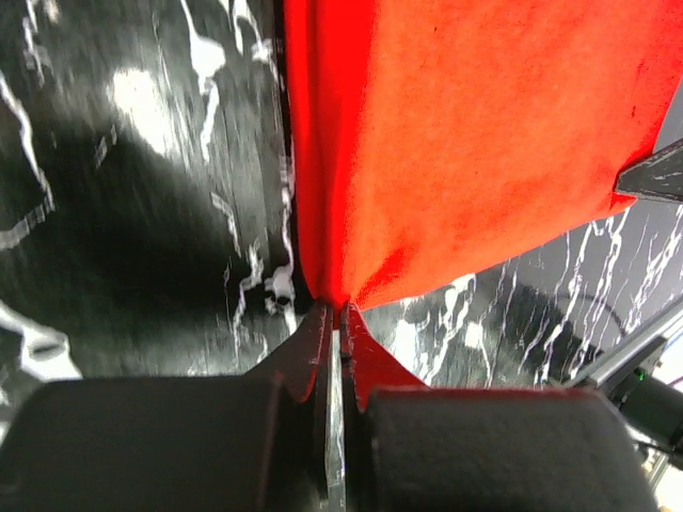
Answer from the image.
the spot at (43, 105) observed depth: 8 centimetres
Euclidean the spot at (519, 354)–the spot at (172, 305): 24 centimetres
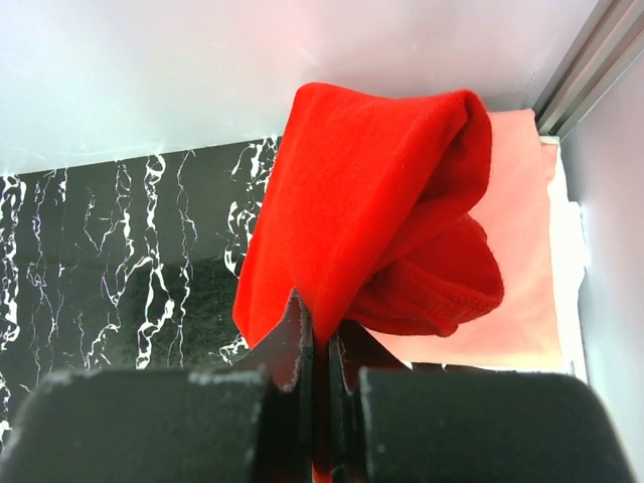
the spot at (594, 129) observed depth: 32 centimetres
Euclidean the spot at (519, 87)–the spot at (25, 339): 61 centimetres
